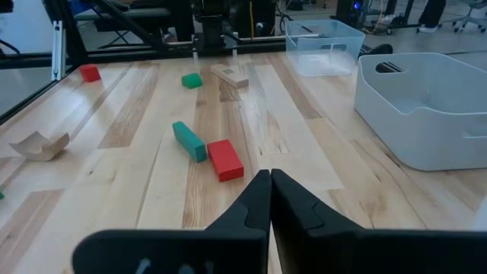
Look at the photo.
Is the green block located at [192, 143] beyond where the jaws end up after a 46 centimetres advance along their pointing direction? no
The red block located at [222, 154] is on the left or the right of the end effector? left
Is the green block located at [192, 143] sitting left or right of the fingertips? left
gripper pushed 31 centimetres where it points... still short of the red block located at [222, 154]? no
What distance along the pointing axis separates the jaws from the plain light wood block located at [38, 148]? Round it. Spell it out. twenty centimetres
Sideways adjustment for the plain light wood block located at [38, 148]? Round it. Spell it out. left by twenty-nine centimetres
